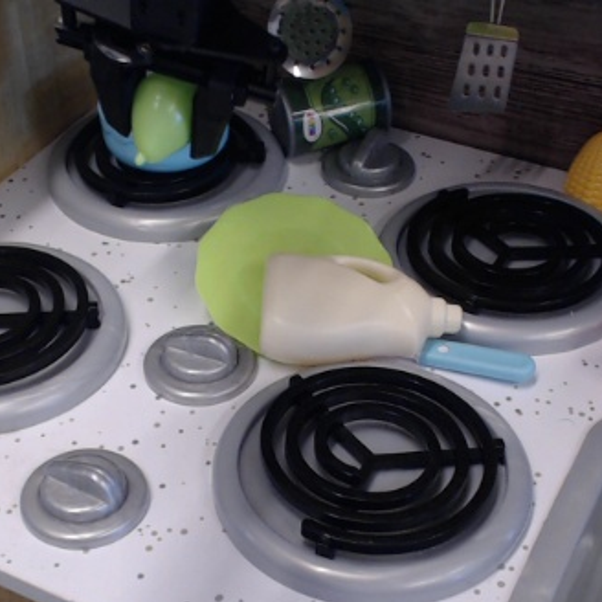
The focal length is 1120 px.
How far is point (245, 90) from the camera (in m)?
0.490
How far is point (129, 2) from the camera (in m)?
0.475
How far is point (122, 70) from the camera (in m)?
0.496
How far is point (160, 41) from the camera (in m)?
0.468
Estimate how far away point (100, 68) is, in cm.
49.0
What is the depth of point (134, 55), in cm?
49.1
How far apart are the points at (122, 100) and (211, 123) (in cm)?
4.5
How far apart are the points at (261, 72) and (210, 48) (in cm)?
3.0
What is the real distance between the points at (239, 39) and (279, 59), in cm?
2.0
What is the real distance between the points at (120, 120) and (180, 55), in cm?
4.7
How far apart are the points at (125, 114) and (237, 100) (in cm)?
6.2
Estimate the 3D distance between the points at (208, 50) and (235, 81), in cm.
1.9
